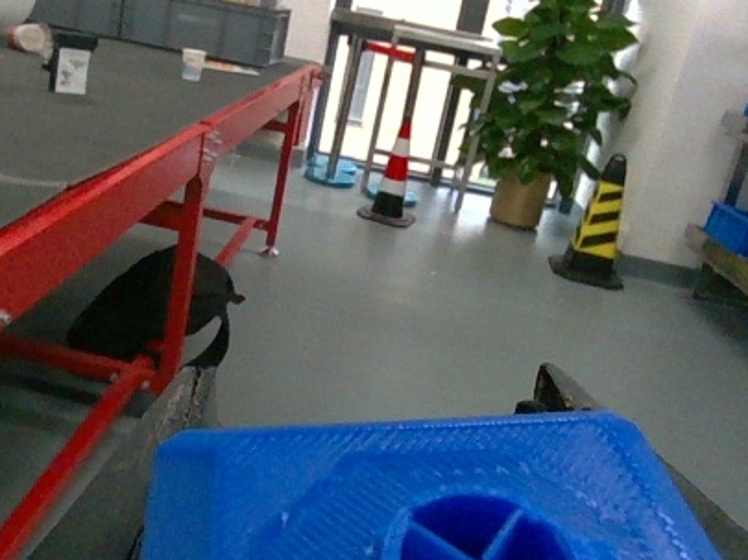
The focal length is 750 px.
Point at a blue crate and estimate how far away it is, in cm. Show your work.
Position in the image: (519, 523)
Edges: (146, 523), (697, 523)
Size in pixels = 697 − 146 = 551 px
True size ≈ 4.6 cm
Distance from the camera = focal length × true size / size in pixels = 750 × 4.6 / 551 = 6.3 cm
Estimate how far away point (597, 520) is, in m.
0.06
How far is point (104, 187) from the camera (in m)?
1.12
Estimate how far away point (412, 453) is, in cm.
6.6
